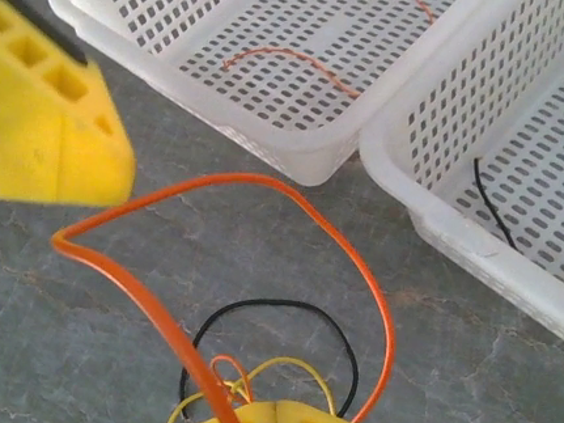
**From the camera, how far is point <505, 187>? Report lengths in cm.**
36.1cm from the camera.

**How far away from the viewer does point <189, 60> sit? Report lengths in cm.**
Close to 45.7cm.

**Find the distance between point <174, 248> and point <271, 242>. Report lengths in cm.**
I'd say 7.1cm.

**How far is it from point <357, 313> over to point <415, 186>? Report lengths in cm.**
Around 11.3cm, point to point.

